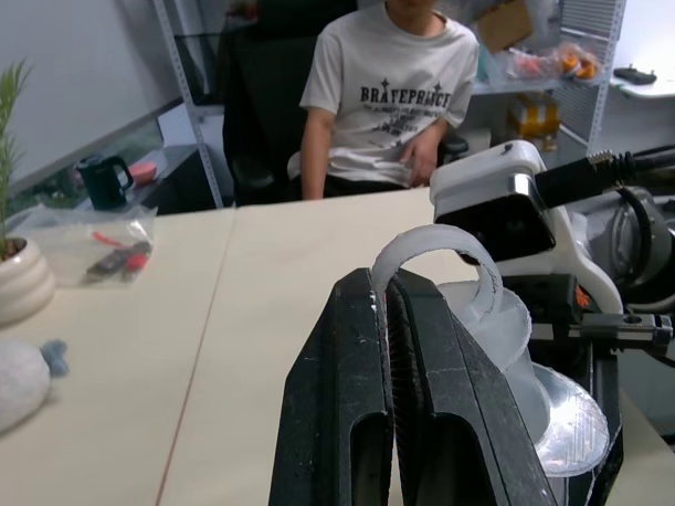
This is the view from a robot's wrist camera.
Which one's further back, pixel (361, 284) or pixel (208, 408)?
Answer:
pixel (208, 408)
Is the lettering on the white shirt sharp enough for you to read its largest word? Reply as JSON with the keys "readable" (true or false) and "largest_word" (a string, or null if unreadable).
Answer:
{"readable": true, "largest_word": "BRAVEPRINCE"}
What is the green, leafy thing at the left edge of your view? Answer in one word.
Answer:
Plant
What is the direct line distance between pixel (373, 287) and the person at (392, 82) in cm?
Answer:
106.4cm
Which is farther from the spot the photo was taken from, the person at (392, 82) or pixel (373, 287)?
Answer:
the person at (392, 82)
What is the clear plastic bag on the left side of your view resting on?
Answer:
The clear plastic bag is resting on the pale table.
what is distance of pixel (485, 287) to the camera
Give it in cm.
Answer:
10.7cm
